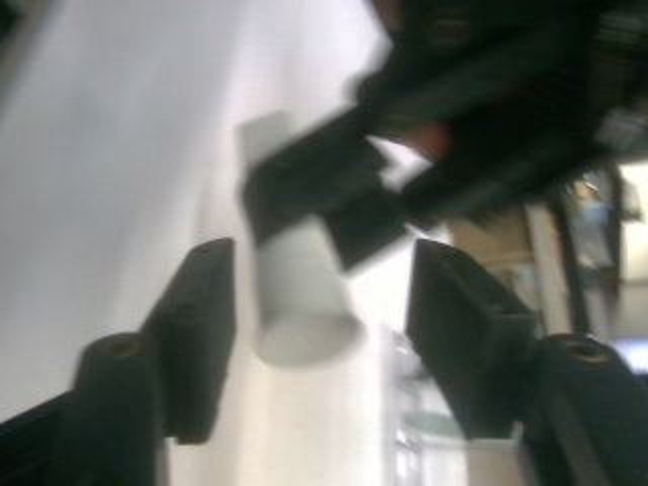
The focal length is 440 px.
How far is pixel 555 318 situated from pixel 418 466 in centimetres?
138.9

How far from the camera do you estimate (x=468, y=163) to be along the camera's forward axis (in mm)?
137

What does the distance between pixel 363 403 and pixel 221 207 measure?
0.554 ft

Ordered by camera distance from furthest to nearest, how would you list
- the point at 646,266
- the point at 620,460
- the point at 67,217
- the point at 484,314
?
the point at 646,266 > the point at 67,217 > the point at 484,314 > the point at 620,460

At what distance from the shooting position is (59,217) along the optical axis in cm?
12.7

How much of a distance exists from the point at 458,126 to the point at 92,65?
0.125 m

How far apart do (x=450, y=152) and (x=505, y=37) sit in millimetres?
41

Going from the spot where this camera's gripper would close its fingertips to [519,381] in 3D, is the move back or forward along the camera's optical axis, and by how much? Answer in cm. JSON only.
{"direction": "back", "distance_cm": 3.5}

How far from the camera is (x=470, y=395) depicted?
79mm

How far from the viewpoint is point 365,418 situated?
0.945 feet

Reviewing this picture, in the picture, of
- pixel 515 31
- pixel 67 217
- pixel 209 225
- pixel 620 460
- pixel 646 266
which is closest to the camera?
pixel 620 460

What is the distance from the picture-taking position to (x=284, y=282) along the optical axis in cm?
11.2

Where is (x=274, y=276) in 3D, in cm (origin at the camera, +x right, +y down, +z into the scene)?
(-1.3, 0.9, 11.5)

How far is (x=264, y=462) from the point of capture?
0.193 meters

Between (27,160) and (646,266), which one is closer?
(27,160)

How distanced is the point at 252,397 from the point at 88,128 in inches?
5.06

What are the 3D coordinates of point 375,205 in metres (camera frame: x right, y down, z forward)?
(0.015, -0.011, 0.136)

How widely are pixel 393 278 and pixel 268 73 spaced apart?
0.669 ft

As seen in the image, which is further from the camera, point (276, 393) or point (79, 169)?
point (276, 393)

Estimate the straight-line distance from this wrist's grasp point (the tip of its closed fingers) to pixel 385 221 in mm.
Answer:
31

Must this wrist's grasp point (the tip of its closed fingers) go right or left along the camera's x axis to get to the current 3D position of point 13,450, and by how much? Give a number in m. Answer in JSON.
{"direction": "left", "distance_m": 0.037}

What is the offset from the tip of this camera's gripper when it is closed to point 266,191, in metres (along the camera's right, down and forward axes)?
(-0.014, -0.020, 0.005)

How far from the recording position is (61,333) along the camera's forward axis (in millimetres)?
122

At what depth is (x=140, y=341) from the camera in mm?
63

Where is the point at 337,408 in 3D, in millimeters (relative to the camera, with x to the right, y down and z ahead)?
(7, 96, 259)

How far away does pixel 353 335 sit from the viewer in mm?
114

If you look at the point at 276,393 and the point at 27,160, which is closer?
the point at 27,160
